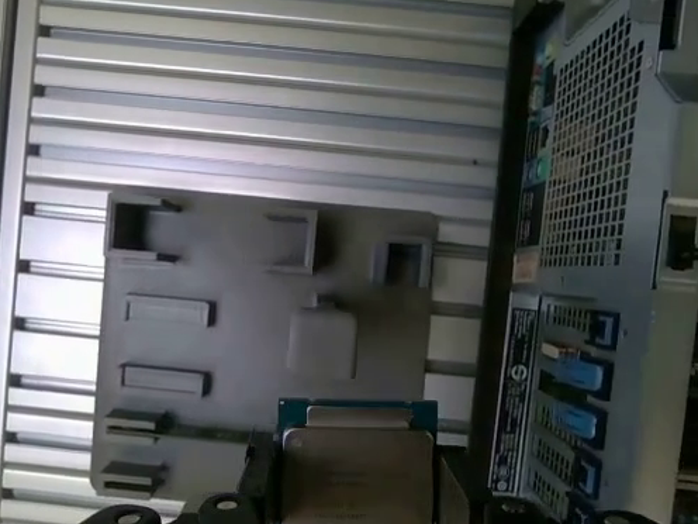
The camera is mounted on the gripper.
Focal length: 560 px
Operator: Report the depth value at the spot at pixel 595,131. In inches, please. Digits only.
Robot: 10.6
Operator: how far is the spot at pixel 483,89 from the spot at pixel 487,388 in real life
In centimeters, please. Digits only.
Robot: 19.6
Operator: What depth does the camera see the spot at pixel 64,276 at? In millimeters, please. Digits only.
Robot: 368
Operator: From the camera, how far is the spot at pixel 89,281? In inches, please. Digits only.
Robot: 14.5
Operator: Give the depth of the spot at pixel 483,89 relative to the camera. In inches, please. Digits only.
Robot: 14.9
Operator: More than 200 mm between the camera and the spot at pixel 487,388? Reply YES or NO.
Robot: YES.
